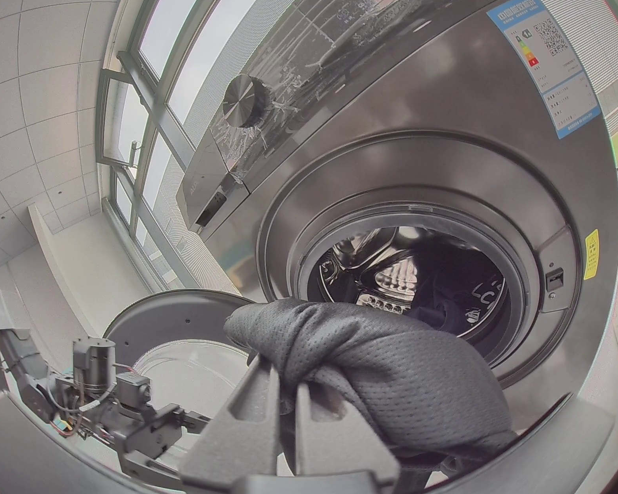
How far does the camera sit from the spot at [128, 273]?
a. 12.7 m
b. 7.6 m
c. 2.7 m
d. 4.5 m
c
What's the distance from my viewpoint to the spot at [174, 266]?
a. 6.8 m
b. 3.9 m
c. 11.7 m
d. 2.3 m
d
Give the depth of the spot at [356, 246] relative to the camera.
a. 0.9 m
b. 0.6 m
b
